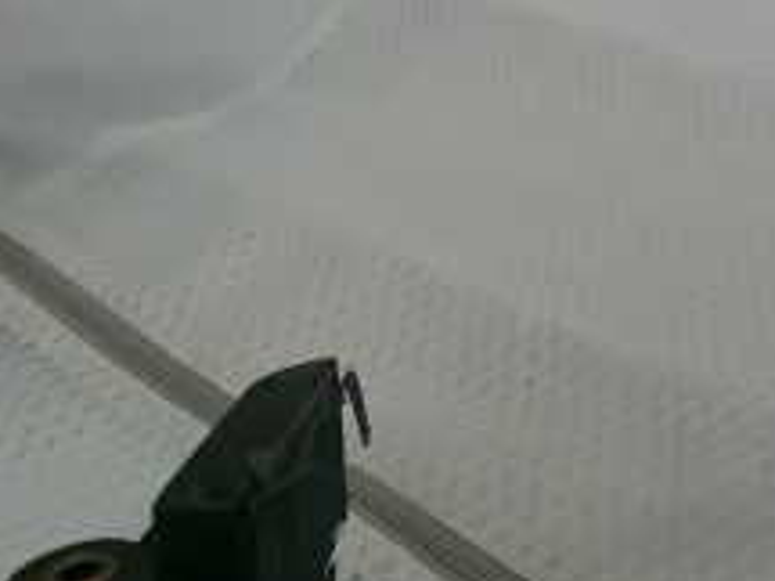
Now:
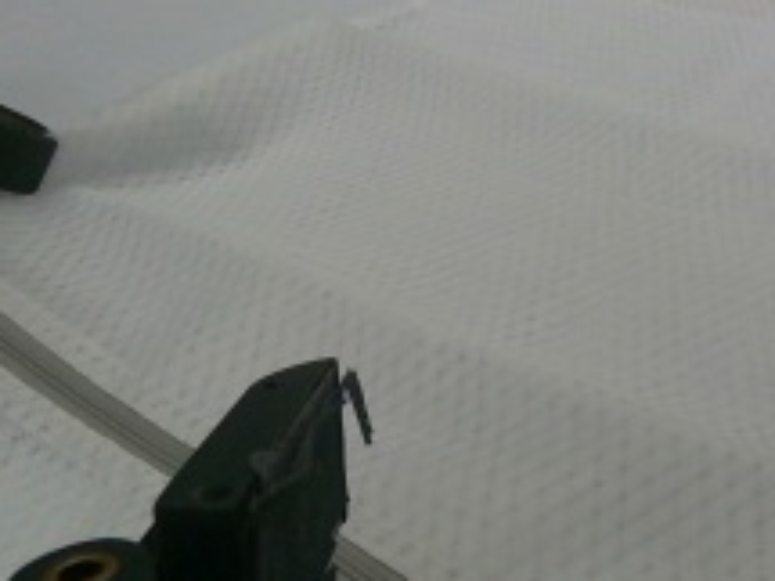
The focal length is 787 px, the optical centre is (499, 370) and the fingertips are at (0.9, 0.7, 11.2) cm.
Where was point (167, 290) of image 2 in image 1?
[244, 260]
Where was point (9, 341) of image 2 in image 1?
[85, 312]
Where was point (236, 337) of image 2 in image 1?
[315, 309]
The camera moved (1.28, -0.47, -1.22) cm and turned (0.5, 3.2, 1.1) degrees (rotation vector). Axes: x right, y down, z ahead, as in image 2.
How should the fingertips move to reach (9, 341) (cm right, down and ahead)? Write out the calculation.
In image 1: (85, 312)
Lens distortion: small
Without the rotation = (85, 312) rotated by (-0.5, -3.2, -1.1) degrees = (26, 326)
Parallax in x = 26 − 9 = 17 px
Pixels from centre = 26 − 499 = -473 px
Depth = (focal length × move right − pixels from centre × move ahead) / parallax = (787 × 1.28 − (-473) × (-1.22)) / 17 = (1007.36 − 577.06) / 17 = 430.3 / 17 = 25.3 cm
Right of the camera ≈ -16.0 cm
Down from the camera ≈ -1.0 cm
Offset = (right, down, depth) − fingertips = (-16.0, -1.0, 25.3) − (0.9, 0.7, 11.2) = (-16.9, -1.7, 14.1) cm
Would closing now pinch that exact spot? no
